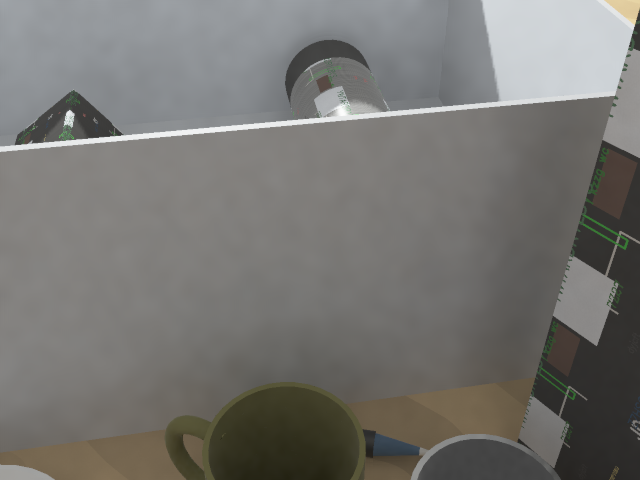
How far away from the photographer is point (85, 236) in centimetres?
37.1

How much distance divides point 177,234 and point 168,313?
0.057 m

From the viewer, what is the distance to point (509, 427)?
1.572ft

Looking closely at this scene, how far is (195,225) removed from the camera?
378 mm

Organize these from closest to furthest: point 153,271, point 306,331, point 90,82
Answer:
1. point 153,271
2. point 306,331
3. point 90,82

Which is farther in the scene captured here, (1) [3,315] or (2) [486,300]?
(2) [486,300]

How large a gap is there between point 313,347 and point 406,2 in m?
0.430

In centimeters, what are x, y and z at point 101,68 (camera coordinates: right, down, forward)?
(-21.8, -17.1, 72.9)

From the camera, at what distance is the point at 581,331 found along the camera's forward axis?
37.0 cm

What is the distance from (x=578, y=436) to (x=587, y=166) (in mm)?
149

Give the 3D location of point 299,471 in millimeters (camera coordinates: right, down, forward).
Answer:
(-12, 139, 437)

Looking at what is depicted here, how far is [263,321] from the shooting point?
0.431 meters

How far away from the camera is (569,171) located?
39.8 cm

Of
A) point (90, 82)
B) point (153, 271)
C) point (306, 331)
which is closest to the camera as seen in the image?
point (153, 271)

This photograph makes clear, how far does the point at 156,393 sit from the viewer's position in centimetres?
45.5

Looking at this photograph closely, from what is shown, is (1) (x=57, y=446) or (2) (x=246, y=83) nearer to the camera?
(1) (x=57, y=446)

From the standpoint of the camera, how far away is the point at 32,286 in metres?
0.386

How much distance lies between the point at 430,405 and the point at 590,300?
0.555 feet

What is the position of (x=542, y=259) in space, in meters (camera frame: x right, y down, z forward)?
(0.133, 0.012, 0.438)

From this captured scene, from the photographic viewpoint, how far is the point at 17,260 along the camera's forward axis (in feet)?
1.225

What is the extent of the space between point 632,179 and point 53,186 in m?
0.263

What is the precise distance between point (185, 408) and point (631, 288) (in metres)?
0.280

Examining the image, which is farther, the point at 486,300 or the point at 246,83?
the point at 246,83
